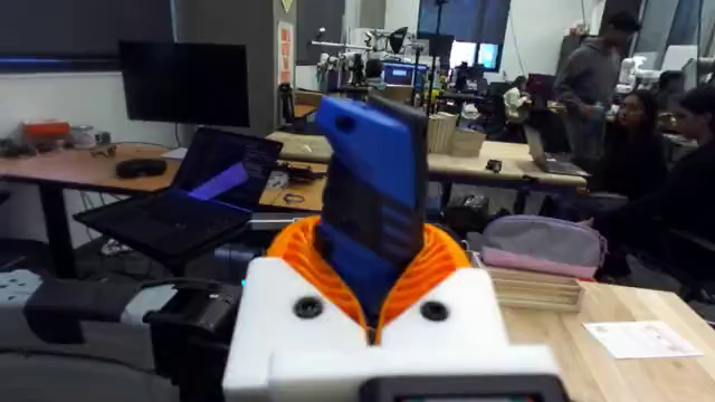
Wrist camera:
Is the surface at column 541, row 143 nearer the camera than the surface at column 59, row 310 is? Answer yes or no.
No.
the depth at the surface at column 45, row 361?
36.5 cm.
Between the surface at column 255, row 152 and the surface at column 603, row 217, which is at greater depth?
The surface at column 603, row 217.
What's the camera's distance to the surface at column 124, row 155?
177.3 cm.
